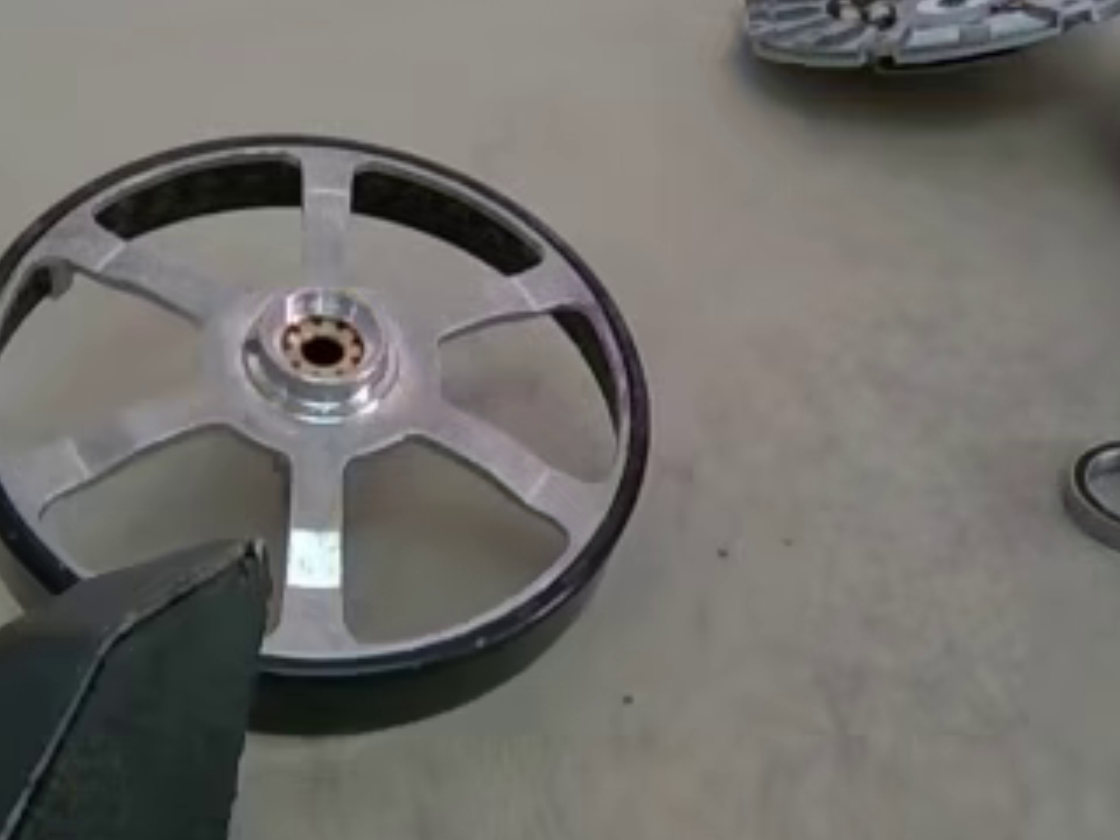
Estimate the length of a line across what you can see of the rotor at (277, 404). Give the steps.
Real size ≈ 7.7 cm
Edges: (3, 255), (597, 578)
Size in pixels = √((597 − 3)² + (578 − 255)²) = 676 px
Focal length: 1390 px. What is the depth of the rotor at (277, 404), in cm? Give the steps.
Depth = focal length × real size / size in pixels = 1390 × 7.7 / 676 = 15.8 cm
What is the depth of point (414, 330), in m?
0.159
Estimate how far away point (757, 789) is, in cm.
14.8
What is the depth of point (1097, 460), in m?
0.186
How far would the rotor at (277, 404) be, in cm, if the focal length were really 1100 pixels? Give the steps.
Depth = focal length × real size / size in pixels = 1100 × 7.7 / 676 = 12.5 cm
